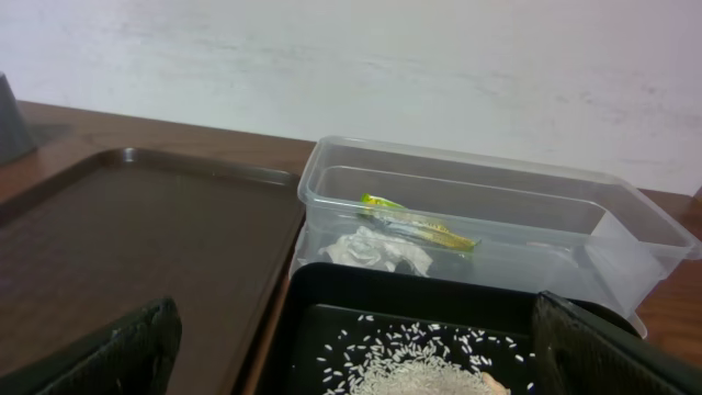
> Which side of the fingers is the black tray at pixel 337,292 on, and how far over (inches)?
0.4 inches left
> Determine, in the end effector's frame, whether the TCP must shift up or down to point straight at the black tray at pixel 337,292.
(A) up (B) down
B
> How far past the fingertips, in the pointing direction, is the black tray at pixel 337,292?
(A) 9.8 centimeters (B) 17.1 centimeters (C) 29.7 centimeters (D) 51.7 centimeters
B
